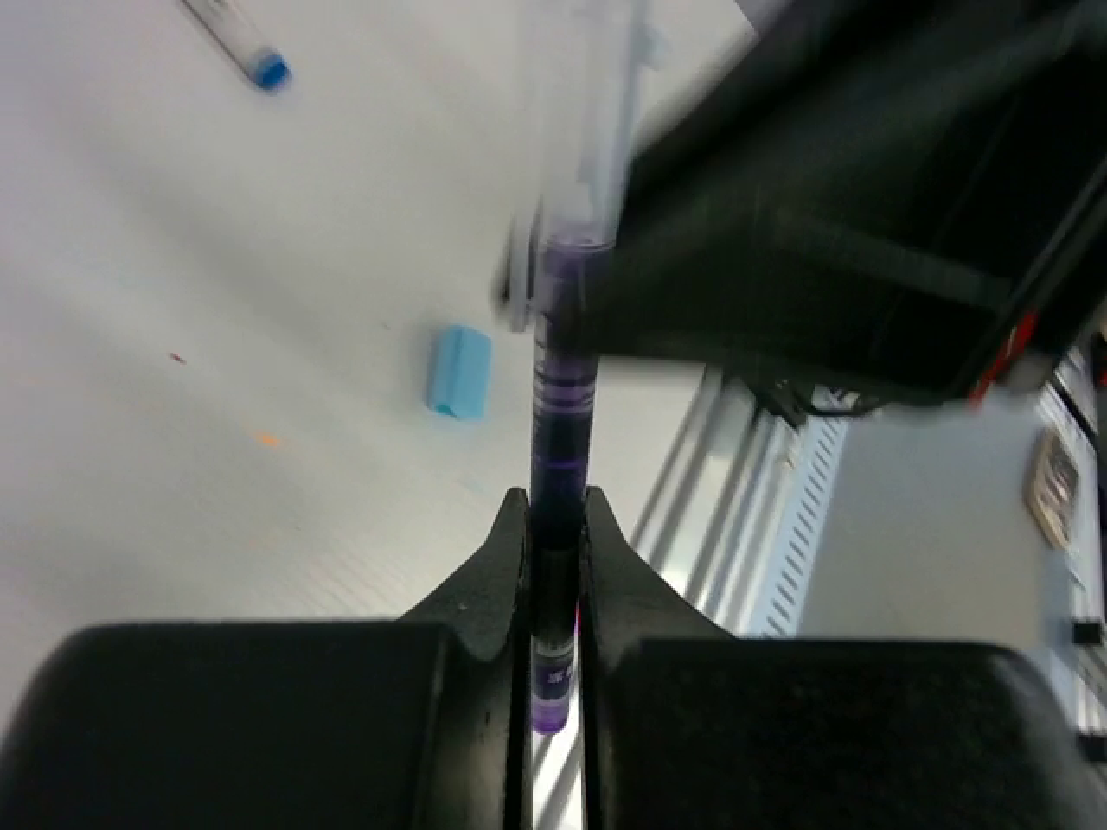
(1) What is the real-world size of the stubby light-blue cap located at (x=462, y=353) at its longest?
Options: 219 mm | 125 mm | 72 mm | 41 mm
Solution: 41 mm
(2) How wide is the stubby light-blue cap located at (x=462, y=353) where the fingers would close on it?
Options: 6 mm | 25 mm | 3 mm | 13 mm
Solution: 25 mm
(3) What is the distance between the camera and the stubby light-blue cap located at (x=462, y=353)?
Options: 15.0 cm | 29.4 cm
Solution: 29.4 cm
